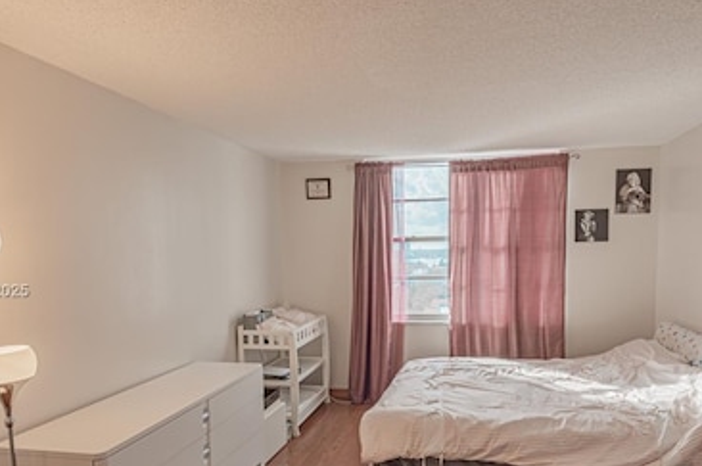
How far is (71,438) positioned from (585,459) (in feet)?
8.01

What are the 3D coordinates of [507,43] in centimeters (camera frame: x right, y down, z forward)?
(67, -78, 216)

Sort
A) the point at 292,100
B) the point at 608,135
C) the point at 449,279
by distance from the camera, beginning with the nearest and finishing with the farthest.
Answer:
the point at 292,100 < the point at 608,135 < the point at 449,279

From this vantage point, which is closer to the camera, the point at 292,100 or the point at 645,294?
the point at 292,100

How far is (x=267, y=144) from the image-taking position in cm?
429

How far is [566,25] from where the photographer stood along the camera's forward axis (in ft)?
6.52

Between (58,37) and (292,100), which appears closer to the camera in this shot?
(58,37)

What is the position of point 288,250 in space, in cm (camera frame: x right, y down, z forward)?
(-60, 20, 512)

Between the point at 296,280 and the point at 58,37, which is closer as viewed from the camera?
the point at 58,37

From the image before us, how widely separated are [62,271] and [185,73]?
1112mm

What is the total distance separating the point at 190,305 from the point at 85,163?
118 cm

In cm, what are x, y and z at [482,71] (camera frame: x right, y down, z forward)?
(66, -77, 250)

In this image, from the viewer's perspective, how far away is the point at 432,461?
8.74 ft

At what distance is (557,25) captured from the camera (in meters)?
1.99

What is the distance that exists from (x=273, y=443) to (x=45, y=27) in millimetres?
2675

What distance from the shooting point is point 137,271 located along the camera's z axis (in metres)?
3.01

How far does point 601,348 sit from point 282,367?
2.90 metres

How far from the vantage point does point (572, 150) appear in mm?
4415

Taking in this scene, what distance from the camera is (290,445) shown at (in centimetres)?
371

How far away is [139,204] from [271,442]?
5.83 ft

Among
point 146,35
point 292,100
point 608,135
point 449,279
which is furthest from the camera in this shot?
point 449,279

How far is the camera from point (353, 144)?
4.17 m

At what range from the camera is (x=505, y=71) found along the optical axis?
8.17 ft
